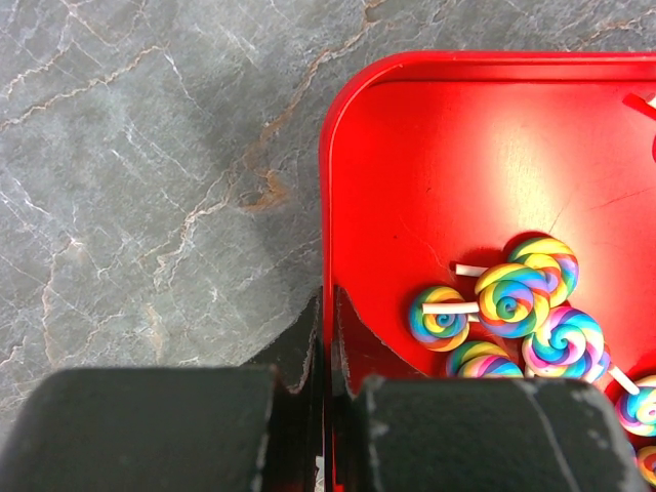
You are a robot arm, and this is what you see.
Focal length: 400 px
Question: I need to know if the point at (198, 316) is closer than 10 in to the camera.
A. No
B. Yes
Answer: B

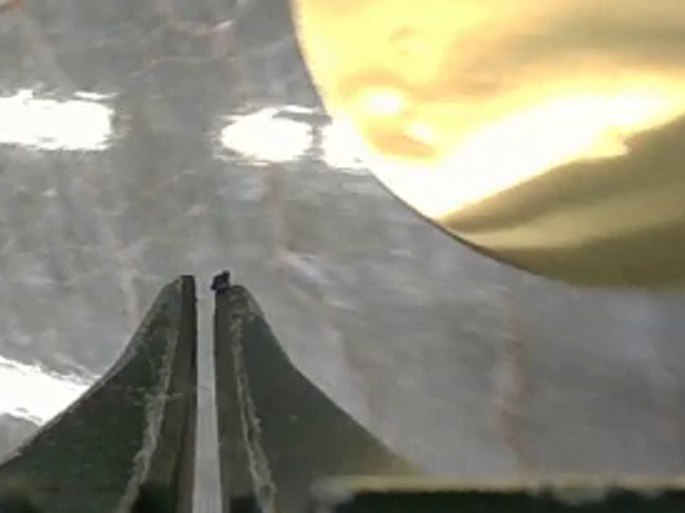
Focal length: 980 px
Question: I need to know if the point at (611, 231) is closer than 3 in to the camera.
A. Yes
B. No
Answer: B

